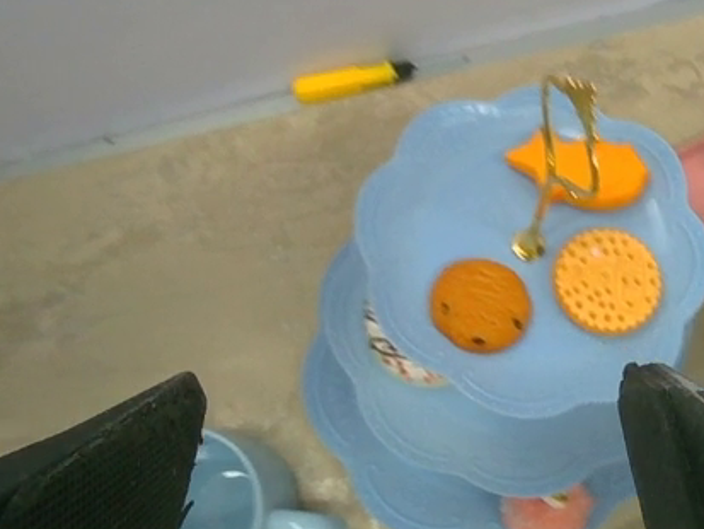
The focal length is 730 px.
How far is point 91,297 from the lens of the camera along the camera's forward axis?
1.829ft

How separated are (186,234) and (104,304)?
7.5 cm

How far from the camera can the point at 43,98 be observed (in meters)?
0.58

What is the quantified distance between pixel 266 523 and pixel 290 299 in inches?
6.80

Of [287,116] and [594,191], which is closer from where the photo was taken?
[594,191]

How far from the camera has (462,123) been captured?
339mm

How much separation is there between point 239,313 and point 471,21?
0.30 meters

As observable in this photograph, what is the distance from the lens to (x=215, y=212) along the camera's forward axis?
1.879 feet

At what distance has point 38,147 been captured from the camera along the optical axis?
0.62m

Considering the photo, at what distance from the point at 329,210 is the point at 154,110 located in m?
0.17

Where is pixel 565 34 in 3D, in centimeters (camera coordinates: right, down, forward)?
(18.2, -19.5, 60.2)

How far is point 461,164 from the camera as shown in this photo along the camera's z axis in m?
0.33

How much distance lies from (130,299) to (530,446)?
318mm

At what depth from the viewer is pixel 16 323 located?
557 millimetres

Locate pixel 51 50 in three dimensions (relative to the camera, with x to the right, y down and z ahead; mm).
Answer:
(-204, -148, 537)

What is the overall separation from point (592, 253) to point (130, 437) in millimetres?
232

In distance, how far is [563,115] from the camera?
1.089 feet

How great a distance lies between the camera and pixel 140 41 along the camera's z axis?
54.6 centimetres

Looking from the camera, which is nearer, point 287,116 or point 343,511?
point 343,511

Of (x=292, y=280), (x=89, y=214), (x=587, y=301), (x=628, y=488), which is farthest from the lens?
(x=89, y=214)

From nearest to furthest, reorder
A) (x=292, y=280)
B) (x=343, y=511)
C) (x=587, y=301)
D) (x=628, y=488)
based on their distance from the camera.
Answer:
(x=587, y=301), (x=628, y=488), (x=343, y=511), (x=292, y=280)

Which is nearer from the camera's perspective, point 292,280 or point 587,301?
point 587,301

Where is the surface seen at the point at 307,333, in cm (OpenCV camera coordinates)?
(-2.9, 4.9, 52.9)
